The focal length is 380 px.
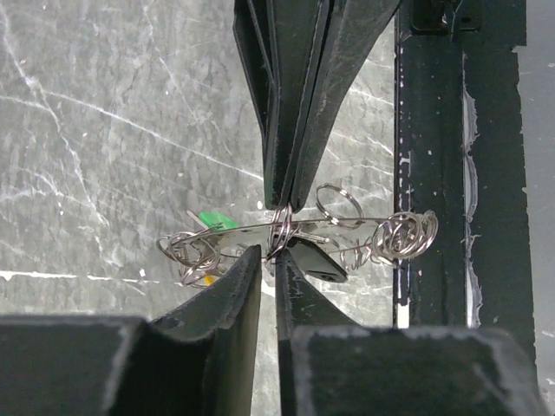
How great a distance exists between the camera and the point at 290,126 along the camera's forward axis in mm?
113

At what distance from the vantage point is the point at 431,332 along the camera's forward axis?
33 millimetres

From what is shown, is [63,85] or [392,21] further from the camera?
[63,85]

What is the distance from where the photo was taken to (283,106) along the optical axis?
0.11 meters

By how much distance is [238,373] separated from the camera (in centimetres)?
7.4

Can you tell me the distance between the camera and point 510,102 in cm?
35.8

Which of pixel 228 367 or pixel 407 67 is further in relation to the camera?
pixel 407 67

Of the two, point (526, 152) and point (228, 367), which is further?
point (526, 152)

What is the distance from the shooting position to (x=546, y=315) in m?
0.32

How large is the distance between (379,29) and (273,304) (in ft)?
0.99

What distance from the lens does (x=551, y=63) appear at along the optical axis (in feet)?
1.18

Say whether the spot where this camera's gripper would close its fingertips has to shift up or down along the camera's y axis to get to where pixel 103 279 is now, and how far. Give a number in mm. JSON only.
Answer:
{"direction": "down", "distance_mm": 58}

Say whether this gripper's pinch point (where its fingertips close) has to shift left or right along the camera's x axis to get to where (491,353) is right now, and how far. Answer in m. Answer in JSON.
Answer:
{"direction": "right", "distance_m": 0.022}

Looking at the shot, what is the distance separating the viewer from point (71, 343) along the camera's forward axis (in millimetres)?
33

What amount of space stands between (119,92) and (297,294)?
1.381 feet

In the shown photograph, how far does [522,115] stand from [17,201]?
54.7 centimetres

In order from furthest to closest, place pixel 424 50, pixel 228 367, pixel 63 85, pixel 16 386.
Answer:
pixel 63 85 → pixel 424 50 → pixel 228 367 → pixel 16 386

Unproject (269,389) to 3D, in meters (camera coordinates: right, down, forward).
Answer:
(-0.008, 0.172, 0.352)

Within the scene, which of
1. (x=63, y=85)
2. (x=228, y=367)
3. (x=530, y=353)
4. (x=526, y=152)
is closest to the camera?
(x=228, y=367)

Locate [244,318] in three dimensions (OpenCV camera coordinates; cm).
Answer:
(-0.8, 2.6, 8.7)

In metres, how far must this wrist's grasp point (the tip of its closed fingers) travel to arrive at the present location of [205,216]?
0.25

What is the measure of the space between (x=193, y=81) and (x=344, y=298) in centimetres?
28.6

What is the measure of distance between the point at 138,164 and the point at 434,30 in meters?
0.34

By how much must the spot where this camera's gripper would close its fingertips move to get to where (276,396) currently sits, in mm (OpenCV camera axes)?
(2, 159, 201)

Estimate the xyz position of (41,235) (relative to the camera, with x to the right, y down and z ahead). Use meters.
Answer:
(-0.264, 0.031, 0.420)

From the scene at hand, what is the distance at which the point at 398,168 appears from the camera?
0.37 metres

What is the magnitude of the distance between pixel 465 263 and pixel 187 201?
0.920 feet
